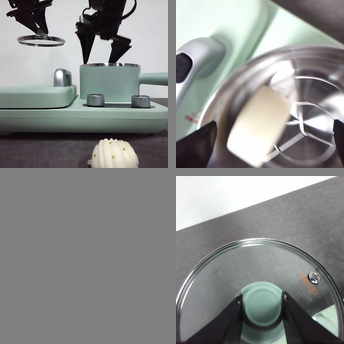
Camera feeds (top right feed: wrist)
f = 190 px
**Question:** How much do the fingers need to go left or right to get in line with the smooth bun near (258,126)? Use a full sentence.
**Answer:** The off-center distance of the smooth bun near (258,126) from the gripper centerline is 1.3 cm left.

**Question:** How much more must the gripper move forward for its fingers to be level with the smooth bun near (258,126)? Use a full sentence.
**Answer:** Looking down the gripper's axis, the fingertips are behind the smooth bun near (258,126) by 0.9 cm.

